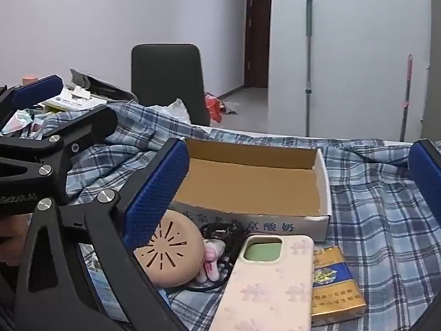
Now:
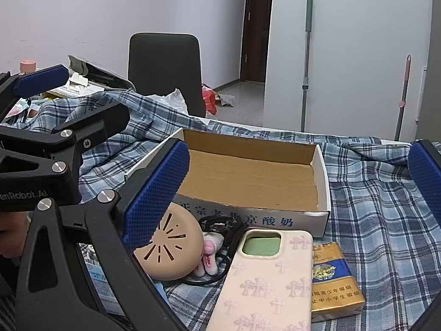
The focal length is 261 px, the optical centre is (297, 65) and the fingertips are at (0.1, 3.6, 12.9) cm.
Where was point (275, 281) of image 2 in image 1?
[276, 286]
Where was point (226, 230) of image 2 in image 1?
[227, 236]
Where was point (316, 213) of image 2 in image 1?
[317, 217]
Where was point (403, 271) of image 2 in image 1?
[406, 273]
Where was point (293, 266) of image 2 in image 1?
[293, 271]
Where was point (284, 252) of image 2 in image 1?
[284, 257]
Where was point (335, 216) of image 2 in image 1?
[337, 220]
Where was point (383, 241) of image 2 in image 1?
[386, 243]
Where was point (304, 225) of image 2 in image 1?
[305, 230]
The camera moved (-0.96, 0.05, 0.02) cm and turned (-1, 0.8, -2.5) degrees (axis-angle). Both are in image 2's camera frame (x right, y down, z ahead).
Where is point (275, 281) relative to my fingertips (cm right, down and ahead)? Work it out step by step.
In image 1: (276, 286)
Lens distortion: too large to triangulate
Estimated depth ≈ 15.8 cm
Right of the camera ≈ -1.7 cm
Down from the camera ≈ 17.6 cm
Offset = (right, down, depth) - fingertips = (-1.7, 17.6, 15.8) - (0.1, 3.6, 12.9) = (-1.8, 14.0, 2.9) cm
Between the fingers? no
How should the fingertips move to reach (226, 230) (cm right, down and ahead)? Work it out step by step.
In image 1: (227, 236)
Lens distortion: too large to triangulate
Estimated depth ≈ 21.3 cm
Right of the camera ≈ -6.9 cm
Down from the camera ≈ 16.3 cm
Offset = (right, down, depth) - fingertips = (-6.9, 16.3, 21.3) - (0.1, 3.6, 12.9) = (-7.0, 12.7, 8.4) cm
Between the fingers? no
